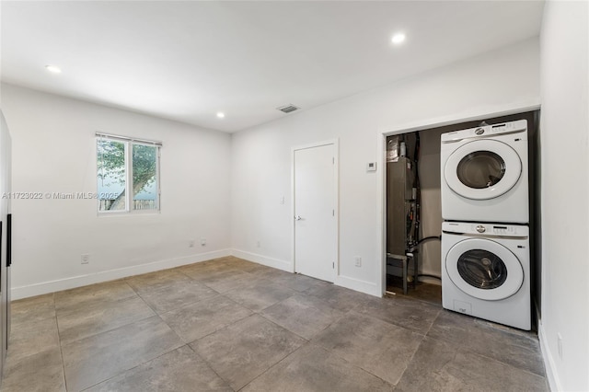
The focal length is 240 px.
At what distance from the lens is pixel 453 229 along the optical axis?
8.17 feet

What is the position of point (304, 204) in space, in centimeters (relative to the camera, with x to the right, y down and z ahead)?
(16, 14, 389)

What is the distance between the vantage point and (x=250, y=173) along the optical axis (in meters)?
4.80

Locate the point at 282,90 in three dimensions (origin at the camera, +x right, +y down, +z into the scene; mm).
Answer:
(-150, -1378, 3150)

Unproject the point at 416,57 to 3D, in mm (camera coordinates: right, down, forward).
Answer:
(1214, -1379, 2398)

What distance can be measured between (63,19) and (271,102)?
7.24ft

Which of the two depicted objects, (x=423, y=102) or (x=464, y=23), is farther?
(x=423, y=102)

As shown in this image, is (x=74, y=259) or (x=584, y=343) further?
(x=74, y=259)

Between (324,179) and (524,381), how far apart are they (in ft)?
8.90

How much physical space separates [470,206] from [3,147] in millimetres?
3822

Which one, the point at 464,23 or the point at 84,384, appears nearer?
the point at 84,384

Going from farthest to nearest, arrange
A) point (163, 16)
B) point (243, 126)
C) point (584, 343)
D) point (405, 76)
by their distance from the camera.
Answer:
point (243, 126), point (405, 76), point (163, 16), point (584, 343)

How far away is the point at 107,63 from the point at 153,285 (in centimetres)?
280

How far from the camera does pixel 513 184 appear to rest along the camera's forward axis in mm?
2195

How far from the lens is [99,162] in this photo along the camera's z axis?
3615 millimetres

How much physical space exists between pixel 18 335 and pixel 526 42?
522 centimetres

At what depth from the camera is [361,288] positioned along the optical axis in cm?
317

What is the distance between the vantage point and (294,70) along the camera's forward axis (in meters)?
2.66

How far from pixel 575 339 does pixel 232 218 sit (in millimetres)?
4881

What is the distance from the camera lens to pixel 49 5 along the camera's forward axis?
1744 mm

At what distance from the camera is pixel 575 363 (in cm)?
108

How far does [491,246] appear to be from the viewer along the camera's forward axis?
2264 millimetres

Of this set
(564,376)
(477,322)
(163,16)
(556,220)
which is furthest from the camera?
(477,322)
